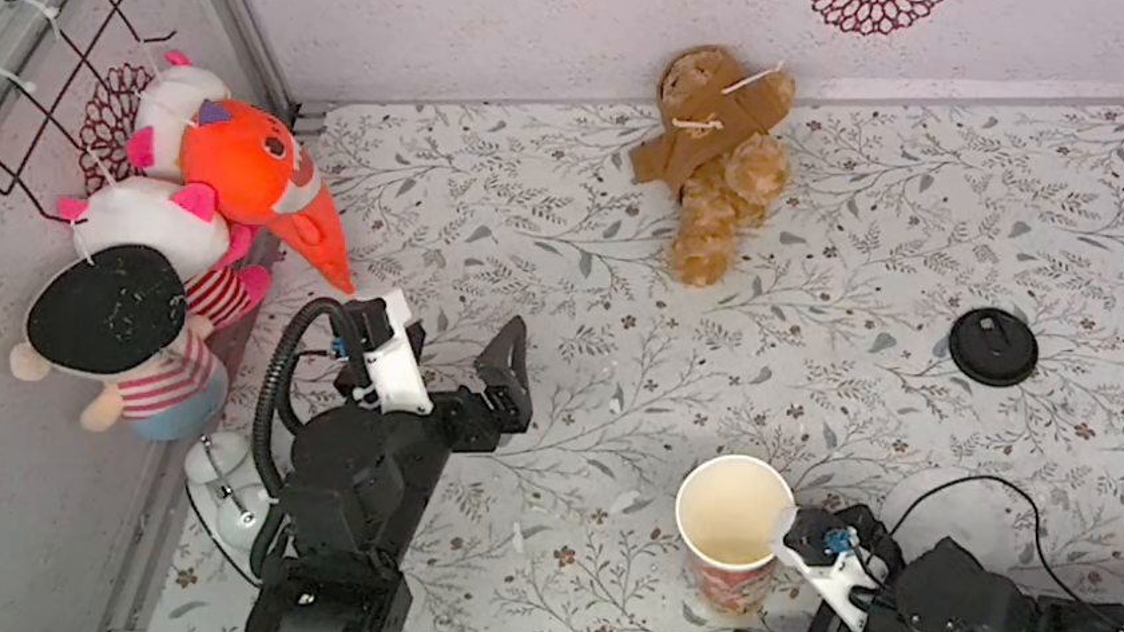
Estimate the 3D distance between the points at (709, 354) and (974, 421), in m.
0.271
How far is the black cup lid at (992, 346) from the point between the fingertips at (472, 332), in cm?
52.1
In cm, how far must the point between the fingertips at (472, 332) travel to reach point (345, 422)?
19.0
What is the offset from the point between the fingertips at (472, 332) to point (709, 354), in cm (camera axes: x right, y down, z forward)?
19.1, 5.1, 21.0
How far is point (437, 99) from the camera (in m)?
1.262
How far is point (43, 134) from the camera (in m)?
0.771
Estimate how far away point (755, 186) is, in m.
0.975
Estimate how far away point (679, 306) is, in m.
1.053
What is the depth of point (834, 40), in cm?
122.9
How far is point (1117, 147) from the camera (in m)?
1.205
